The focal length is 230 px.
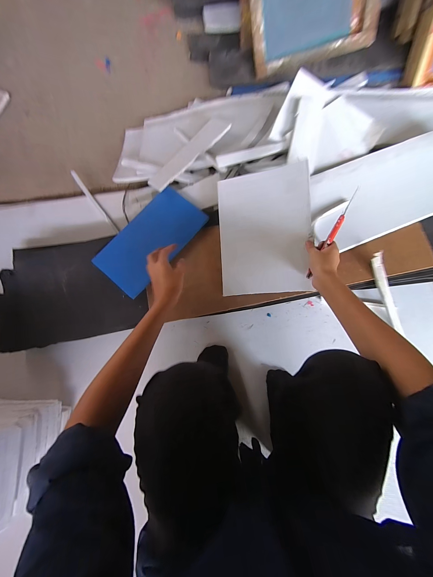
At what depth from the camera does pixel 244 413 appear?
0.57 meters

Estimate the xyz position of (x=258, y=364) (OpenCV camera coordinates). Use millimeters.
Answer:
(113, 200, 595)

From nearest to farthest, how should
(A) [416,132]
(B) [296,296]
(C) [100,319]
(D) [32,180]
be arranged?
1. (B) [296,296]
2. (C) [100,319]
3. (A) [416,132]
4. (D) [32,180]

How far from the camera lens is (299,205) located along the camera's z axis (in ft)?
1.58

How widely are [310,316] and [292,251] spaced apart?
21.1 centimetres

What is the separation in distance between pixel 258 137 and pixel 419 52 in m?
0.56

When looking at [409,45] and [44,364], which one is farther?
[409,45]

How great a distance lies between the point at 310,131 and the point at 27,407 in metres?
0.94

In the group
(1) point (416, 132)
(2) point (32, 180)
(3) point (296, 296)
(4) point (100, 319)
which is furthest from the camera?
(2) point (32, 180)

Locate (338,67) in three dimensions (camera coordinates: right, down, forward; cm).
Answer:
(42.7, -77.1, 76.9)

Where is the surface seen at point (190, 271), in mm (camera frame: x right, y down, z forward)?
(-64, -44, 575)

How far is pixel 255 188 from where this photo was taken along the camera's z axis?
0.52 m

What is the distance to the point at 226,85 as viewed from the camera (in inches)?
30.46

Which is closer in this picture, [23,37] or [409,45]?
[409,45]

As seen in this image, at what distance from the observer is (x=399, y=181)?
0.74 meters

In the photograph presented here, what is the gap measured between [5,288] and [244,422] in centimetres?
70.5

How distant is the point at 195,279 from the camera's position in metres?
0.57

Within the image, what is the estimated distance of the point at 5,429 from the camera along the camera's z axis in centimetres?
40.6

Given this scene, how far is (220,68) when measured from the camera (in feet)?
2.50

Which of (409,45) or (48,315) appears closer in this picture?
(48,315)

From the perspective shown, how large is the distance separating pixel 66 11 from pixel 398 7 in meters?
1.24

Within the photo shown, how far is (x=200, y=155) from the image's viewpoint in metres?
0.63

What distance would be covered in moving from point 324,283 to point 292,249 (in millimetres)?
124
